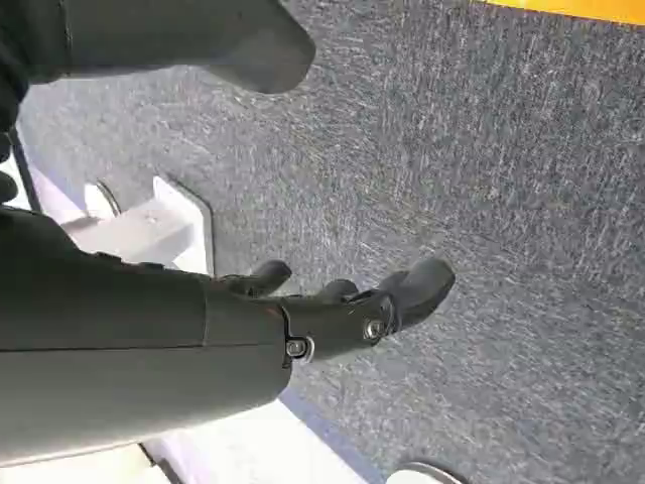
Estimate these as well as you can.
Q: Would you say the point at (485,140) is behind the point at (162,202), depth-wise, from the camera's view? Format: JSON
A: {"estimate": false}
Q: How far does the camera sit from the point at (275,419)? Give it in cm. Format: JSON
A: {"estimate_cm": 145.5}
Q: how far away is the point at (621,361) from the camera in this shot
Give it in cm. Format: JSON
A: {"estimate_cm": 57.9}
